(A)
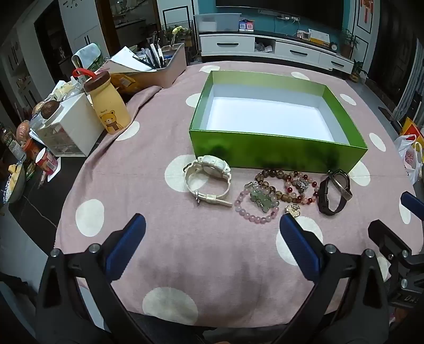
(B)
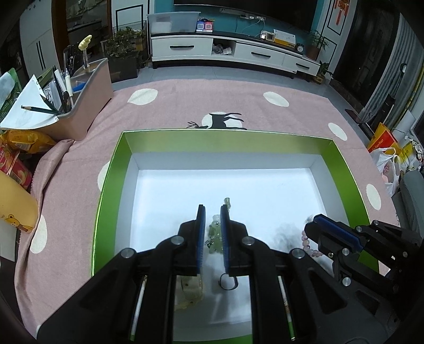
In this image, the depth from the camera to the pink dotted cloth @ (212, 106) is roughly 31cm.
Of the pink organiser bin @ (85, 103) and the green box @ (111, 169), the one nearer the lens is the green box.
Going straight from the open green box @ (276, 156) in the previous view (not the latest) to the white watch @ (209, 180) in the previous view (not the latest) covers 10cm.
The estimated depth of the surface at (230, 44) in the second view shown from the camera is 136cm.
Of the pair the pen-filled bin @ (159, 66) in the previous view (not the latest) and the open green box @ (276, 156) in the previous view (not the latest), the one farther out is the pen-filled bin.
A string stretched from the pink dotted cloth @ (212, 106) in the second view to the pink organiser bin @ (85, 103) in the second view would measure 26cm.
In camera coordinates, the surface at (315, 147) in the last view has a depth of 20cm.
